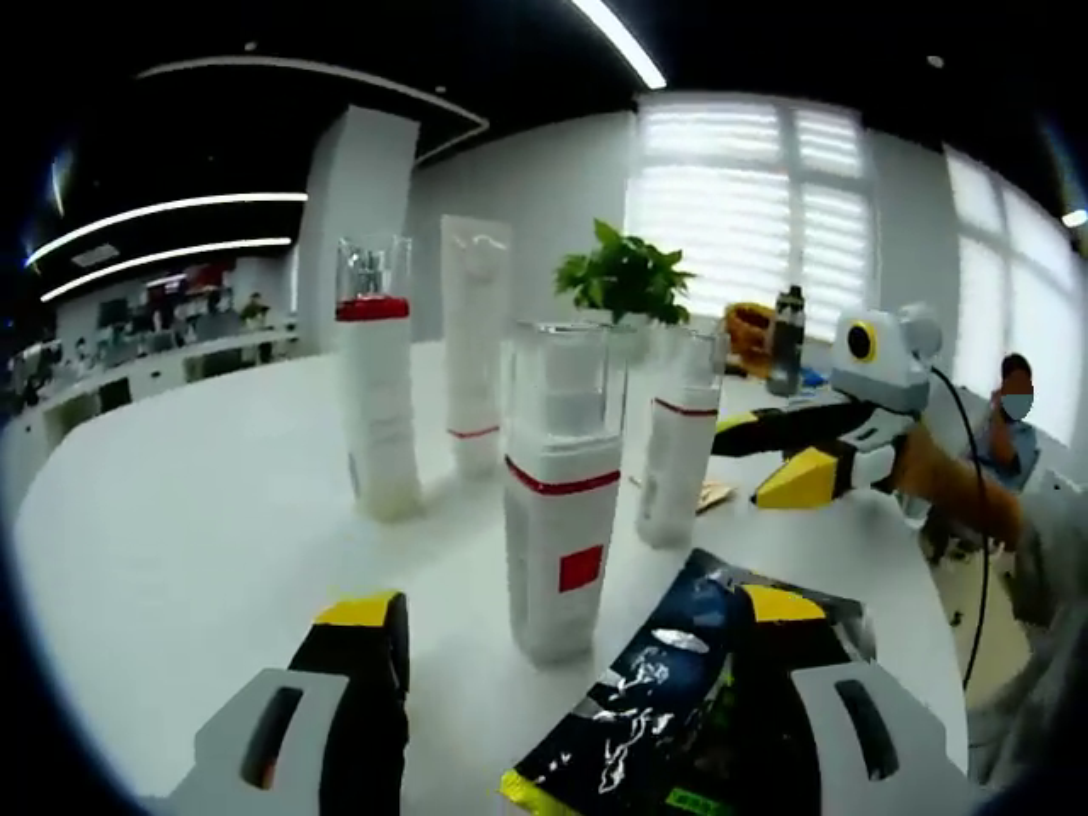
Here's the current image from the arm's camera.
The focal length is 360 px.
(1) Which side edge, left or right, could the taller red-collared bottle at pixel (371, 267) reach only after the longer sideways trip?
Solution: Right
(2) Which way should a wrist camera swing, right or left, to re-center its view from the potted plant to the taller red-collared bottle at pixel (371, 267)?
Solution: Left
(3) Someone says the taller red-collared bottle at pixel (371, 267) is nearer to the camera than the potted plant. Are they right?
Solution: Yes
(4) To drag a selection box from the center of the slim white bottle at pixel (568, 391) to the center of the taller red-collared bottle at pixel (371, 267) in top-origin pixel coordinates, would the y displacement be negative or positive?
Solution: Negative
(5) If the camera focused exactly on the potted plant, would the taller red-collared bottle at pixel (371, 267) be blurred because it lies behind the focus or in front of the focus?
Solution: In front of the focus
